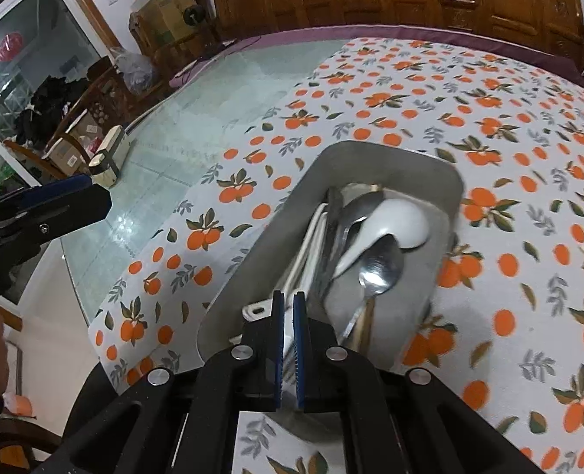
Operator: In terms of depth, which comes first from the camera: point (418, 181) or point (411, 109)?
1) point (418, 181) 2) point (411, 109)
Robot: 1)
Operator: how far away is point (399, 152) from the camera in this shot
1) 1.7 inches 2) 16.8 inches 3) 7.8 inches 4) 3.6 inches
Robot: 3)
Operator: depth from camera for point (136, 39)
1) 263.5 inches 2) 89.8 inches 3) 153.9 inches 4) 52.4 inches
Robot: 4)
